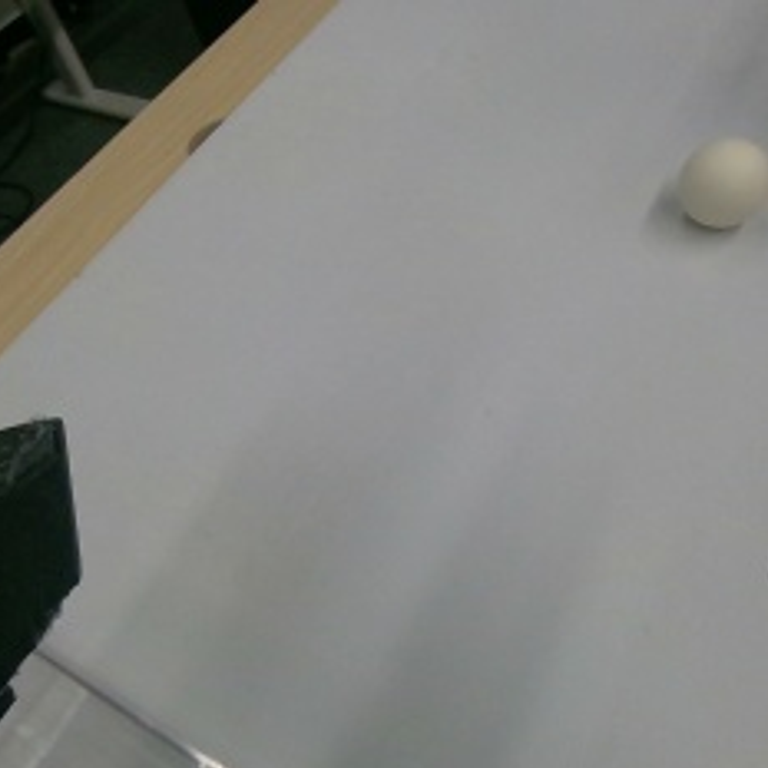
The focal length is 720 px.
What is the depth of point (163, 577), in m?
0.289
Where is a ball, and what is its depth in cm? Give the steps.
Position in the image: (723, 183)
Edge pixels: (691, 155), (752, 216)
Size in pixels = √((752 - 691)² + (216 - 155)²) = 86 px
Actual size ≈ 3.8 cm
Depth = focal length · actual size / size in pixels = 720 · 3.8 / 86 = 31.8 cm
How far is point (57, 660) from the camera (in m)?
0.275
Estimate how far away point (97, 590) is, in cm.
29.0
